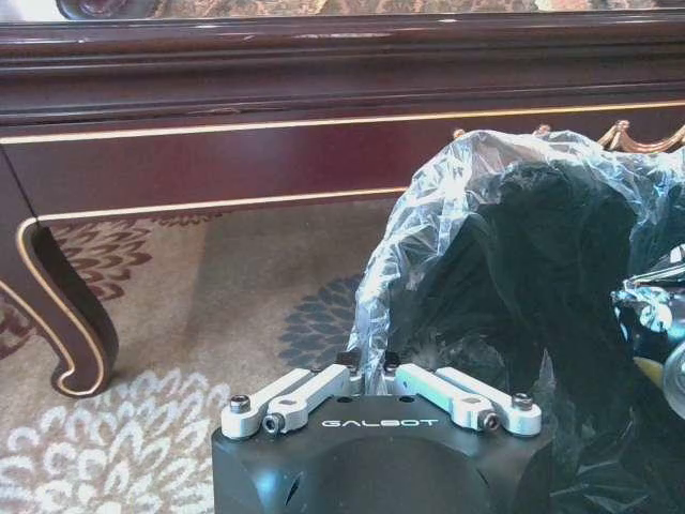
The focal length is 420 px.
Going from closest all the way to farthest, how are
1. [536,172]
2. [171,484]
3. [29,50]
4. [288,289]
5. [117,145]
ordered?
[536,172], [29,50], [117,145], [171,484], [288,289]

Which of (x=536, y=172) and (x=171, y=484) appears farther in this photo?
(x=171, y=484)

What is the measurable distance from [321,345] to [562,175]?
59.4 cm

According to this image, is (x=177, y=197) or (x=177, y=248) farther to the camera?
(x=177, y=248)

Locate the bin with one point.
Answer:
(514, 269)

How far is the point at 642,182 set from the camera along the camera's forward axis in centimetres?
19.9

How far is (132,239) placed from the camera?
3.421ft

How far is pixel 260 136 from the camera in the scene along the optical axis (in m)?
0.461

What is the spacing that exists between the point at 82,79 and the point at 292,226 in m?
0.697

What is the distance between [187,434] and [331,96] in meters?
0.514

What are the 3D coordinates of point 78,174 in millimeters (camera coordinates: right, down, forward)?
(-291, -98, 459)

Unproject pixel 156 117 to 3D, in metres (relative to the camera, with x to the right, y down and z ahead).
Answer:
(-0.192, -0.150, 0.432)

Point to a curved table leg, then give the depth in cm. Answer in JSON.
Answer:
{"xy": [64, 322], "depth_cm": 59.3}

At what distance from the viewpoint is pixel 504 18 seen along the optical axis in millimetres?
405

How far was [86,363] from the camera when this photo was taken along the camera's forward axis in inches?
25.30

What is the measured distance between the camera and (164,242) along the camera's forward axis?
103.9 cm

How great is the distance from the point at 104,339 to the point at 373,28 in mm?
577

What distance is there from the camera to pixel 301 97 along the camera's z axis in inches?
17.19

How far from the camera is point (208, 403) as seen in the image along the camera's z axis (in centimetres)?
66.9
